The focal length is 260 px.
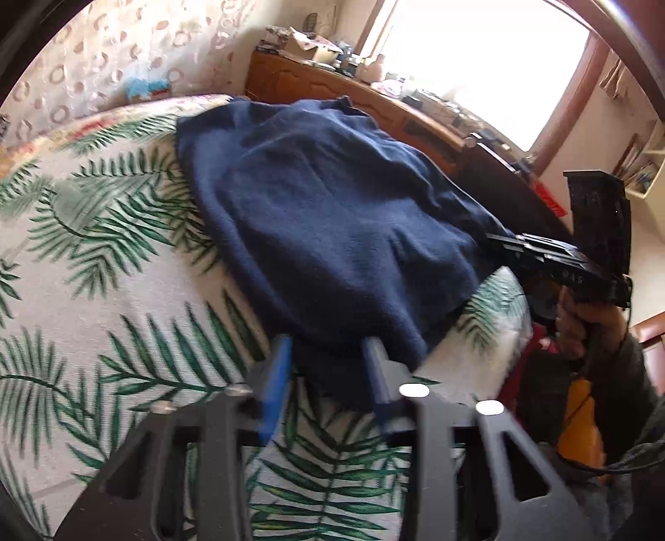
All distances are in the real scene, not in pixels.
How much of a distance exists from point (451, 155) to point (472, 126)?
0.345 metres

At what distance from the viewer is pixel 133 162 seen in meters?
0.176

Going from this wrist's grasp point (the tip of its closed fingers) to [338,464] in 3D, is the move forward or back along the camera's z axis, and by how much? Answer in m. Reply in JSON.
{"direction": "back", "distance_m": 0.025}

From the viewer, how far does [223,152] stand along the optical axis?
194mm

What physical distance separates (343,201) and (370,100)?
4.211 feet

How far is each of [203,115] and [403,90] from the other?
4.732 ft

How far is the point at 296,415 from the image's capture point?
4.55 inches

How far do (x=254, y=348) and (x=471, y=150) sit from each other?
0.710 meters

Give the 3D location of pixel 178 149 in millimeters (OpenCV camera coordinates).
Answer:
(-137, -121, 186)

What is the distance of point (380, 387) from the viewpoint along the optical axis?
0.250 feet

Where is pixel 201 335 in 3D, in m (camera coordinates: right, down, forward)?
(-0.066, 0.030, 0.122)

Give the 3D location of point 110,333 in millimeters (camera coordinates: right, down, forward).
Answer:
(-116, 29, 99)

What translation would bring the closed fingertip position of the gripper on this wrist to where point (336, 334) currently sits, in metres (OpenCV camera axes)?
(0.005, -0.008, -0.008)

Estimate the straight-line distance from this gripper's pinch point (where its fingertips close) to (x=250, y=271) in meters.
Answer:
0.057

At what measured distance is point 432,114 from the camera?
118.2 cm

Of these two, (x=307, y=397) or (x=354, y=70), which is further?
(x=354, y=70)

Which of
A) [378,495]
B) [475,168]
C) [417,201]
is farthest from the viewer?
[475,168]

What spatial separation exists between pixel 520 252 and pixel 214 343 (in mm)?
240

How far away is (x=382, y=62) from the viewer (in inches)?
43.68

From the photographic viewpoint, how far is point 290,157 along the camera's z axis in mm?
189

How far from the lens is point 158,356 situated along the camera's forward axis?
0.347ft

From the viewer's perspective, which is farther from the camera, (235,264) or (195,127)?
(195,127)

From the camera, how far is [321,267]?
0.429 ft

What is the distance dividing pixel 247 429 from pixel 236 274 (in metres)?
0.097

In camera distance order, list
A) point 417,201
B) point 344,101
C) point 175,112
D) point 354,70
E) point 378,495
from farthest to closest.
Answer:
point 354,70 → point 175,112 → point 344,101 → point 417,201 → point 378,495

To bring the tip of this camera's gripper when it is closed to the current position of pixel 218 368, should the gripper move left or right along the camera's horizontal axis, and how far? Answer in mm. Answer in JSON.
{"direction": "left", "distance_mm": 54}

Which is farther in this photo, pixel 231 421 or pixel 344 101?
pixel 344 101
